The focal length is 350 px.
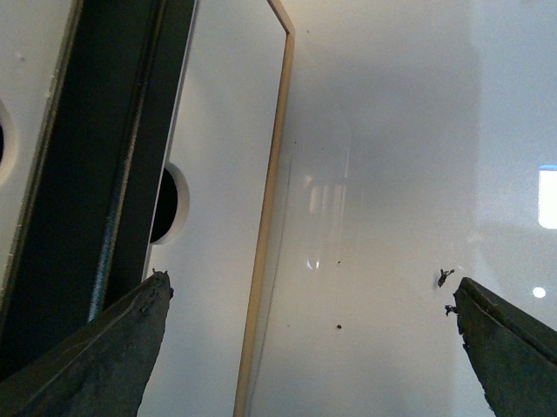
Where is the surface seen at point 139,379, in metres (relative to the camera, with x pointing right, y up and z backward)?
(-0.034, -0.041, -0.085)

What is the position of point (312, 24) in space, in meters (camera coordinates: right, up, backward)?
(0.030, 0.160, -0.293)

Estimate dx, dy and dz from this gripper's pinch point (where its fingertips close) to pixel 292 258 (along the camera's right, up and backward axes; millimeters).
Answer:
(2, -12, -155)

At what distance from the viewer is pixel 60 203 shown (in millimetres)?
107

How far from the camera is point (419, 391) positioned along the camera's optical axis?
205mm

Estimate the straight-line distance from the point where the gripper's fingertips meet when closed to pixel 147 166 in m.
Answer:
0.06

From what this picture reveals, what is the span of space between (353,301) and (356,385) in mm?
53

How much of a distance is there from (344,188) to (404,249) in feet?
0.20

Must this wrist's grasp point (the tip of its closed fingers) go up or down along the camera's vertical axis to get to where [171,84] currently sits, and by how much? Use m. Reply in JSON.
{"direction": "up", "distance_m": 0.064}

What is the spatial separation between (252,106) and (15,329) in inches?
7.13

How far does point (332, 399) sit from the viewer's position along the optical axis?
225 millimetres

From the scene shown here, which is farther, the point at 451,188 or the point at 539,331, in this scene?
the point at 451,188

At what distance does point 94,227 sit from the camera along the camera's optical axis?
0.10 metres

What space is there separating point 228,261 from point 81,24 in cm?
14.1

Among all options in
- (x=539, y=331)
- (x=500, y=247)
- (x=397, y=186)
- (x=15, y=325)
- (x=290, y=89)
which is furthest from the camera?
(x=290, y=89)

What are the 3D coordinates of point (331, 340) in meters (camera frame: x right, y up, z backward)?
(0.036, -0.086, -0.233)

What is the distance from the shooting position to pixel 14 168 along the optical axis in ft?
0.34

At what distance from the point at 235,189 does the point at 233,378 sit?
12.4 cm

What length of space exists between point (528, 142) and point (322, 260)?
0.15 metres

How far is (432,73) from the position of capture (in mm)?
241

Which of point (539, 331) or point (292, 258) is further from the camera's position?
point (292, 258)

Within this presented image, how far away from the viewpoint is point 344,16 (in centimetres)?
28.1

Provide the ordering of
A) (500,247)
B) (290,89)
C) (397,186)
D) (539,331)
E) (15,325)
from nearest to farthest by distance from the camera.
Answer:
1. (539,331)
2. (15,325)
3. (500,247)
4. (397,186)
5. (290,89)

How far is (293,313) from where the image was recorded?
0.814 ft

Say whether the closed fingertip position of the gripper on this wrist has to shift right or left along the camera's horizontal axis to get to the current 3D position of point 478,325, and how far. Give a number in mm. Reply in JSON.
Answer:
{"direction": "right", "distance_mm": 43}

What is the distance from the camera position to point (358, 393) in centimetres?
22.0

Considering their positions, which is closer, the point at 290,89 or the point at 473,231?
the point at 473,231
